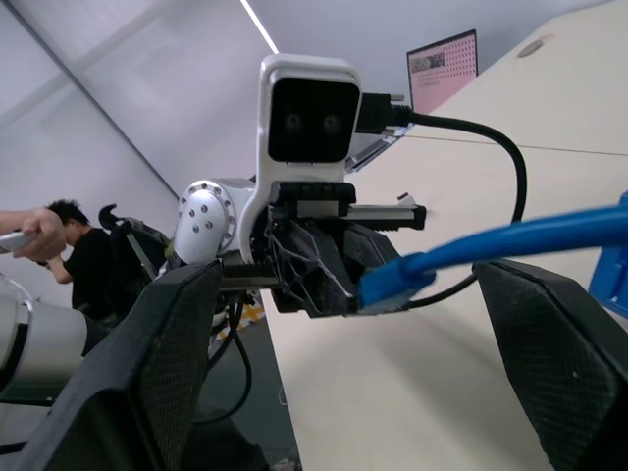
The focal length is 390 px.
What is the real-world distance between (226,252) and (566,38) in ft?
2.253

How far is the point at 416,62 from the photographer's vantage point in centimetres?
107.8

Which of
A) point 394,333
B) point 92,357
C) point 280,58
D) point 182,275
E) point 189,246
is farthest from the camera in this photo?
point 394,333

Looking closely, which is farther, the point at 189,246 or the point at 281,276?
the point at 189,246

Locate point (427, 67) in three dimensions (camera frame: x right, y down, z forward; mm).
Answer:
(319, -460, 1030)

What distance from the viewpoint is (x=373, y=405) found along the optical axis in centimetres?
29.6

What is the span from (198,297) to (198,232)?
0.611 feet

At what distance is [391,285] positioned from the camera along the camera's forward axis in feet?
0.295

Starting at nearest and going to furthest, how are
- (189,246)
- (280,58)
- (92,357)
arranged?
(92,357), (280,58), (189,246)

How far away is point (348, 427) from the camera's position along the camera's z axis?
11.55 inches

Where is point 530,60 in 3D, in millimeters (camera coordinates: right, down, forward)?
(373, -299, 640)

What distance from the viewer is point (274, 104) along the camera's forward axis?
16.3 cm

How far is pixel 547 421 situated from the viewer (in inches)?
2.78

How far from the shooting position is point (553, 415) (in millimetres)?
69

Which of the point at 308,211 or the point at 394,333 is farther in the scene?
the point at 394,333

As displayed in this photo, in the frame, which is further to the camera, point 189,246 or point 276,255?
point 189,246

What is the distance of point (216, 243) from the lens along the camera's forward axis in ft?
0.849

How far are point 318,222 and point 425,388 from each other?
0.174 metres

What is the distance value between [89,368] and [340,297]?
0.069 meters

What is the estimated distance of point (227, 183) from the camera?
0.840ft

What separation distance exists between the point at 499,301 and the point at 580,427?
0.029 meters

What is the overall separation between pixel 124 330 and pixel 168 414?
16 millimetres

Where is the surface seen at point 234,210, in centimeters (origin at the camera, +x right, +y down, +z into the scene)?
(-4.8, -1.8, 24.8)
